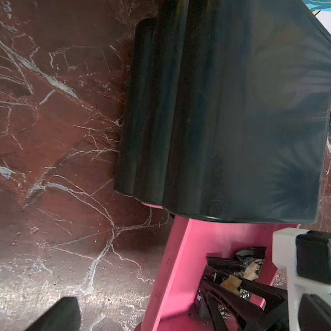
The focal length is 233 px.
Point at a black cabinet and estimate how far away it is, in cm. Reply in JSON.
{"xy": [245, 111], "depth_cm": 17.8}
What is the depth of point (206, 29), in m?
0.172
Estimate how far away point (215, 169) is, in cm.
16.5
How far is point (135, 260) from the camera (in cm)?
32.9
